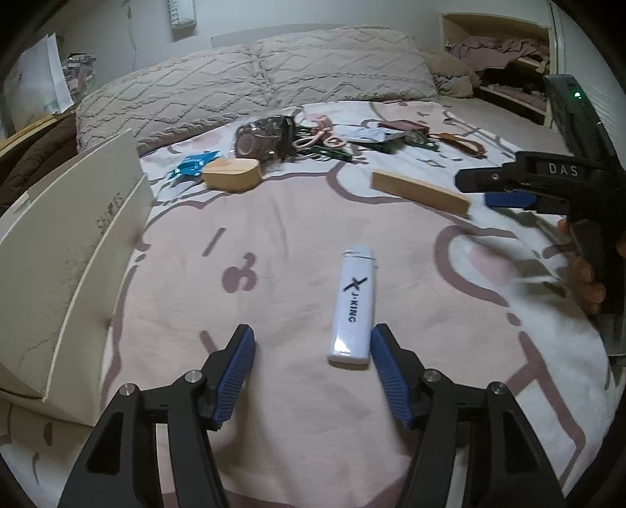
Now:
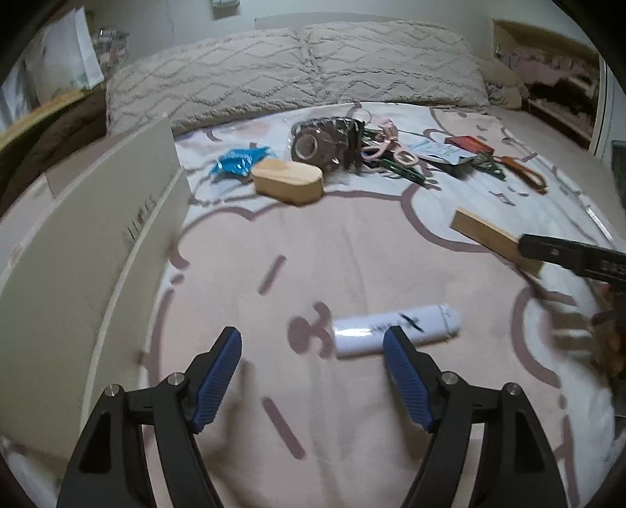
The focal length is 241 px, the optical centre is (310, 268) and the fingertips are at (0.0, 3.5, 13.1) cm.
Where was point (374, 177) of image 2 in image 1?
[306, 162]
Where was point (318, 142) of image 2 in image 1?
[255, 138]
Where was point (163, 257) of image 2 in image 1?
[130, 246]
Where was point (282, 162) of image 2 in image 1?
[227, 159]
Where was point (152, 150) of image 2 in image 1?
[118, 158]
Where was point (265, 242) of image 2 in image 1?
[210, 222]
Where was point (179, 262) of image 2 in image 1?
[143, 246]
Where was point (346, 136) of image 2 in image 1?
[279, 130]
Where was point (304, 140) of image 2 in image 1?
[243, 139]
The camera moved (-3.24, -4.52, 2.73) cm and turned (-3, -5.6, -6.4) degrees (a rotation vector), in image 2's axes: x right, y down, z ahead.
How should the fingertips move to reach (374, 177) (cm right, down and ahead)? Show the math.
In image 1: (306, 162)
Lens distortion: too large to triangulate
Estimated depth ≈ 23.9 cm
Right of the camera ≈ 6.8 cm
Down from the camera ≈ -9.7 cm
From the fingertips = (right, down, depth) - fingertips = (6.8, -9.7, 23.9) - (0.0, 3.5, 13.1) = (6.8, -13.2, 10.8) cm
Would the fingertips close on that exact spot? no
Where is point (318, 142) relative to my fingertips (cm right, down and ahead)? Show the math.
In image 1: (255, 138)
Lens distortion: too large to triangulate
Estimated depth ≈ 22.3 cm
Right of the camera ≈ 0.8 cm
Down from the camera ≈ -12.9 cm
From the fingertips = (right, down, depth) - fingertips = (0.8, -12.9, 22.3) - (0.0, 3.5, 13.1) = (0.8, -16.4, 9.2) cm
Would the fingertips close on that exact spot? no
